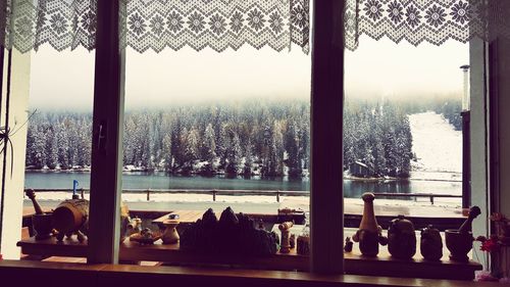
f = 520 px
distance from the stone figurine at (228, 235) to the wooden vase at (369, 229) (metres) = 0.55
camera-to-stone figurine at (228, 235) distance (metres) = 1.98
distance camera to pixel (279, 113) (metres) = 2.01
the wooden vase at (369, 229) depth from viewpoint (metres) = 2.01
